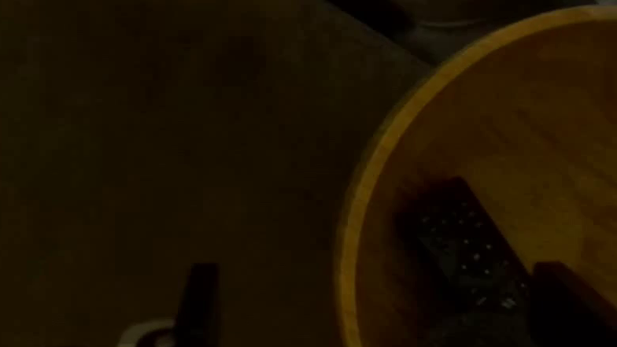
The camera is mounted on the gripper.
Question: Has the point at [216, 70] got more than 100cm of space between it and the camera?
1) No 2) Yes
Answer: 1)

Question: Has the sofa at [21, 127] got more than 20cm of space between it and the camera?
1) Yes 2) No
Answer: 1)

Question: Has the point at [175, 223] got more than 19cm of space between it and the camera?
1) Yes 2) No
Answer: 1)

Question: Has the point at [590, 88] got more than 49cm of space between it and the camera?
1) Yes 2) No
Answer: 2)

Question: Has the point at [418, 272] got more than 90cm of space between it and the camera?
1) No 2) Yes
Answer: 1)

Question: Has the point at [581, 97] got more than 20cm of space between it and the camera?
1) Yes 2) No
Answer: 1)

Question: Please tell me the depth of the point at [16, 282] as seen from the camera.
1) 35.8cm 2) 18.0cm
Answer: 1)

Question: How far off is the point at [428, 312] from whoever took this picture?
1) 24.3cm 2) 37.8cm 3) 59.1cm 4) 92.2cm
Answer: 2)

